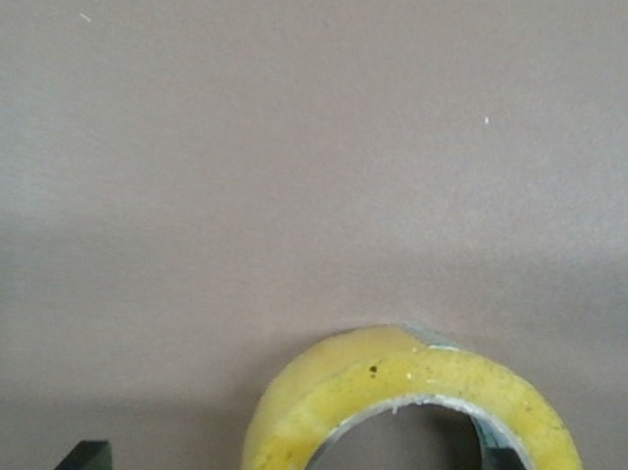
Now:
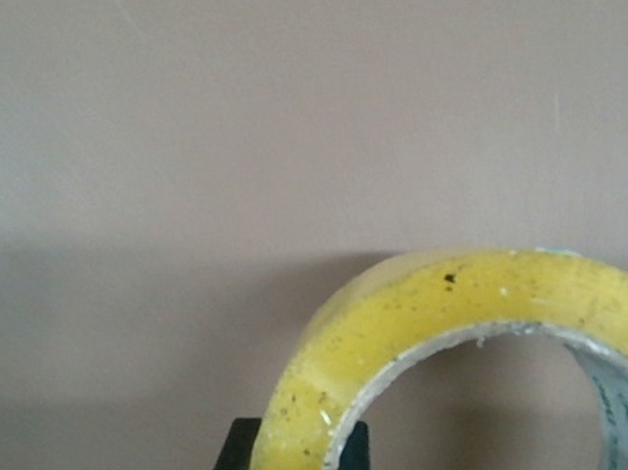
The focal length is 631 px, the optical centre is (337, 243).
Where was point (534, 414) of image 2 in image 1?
hidden
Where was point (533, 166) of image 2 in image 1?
[458, 158]
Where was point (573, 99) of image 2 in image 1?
[498, 97]
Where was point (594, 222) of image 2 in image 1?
[514, 213]
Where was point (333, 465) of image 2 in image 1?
moved
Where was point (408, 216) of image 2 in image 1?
[340, 203]
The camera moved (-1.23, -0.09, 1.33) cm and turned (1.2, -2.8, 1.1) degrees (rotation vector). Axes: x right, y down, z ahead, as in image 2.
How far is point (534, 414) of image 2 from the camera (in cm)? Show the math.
Same point in image 1: hidden, so can't triangulate
Depth by eye: about 21.8 cm
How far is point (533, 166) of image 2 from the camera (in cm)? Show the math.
Same point in image 1: (458, 158)
Lens distortion: small
Without the rotation = (458, 158) rotated by (-1.2, 2.8, -1.1) degrees = (488, 168)
Parallax in x = 488 - 533 = -45 px
Pixels from centre = 488 - 337 = 151 px
Depth = (focal length * move right - pixels from centre * move ahead) / parallax = (631 * (-1.23) - 151 * 1.33) / (-45) = (-776.13 - 200.83) / (-45) = -976.96 / (-45) = 21.7 cm
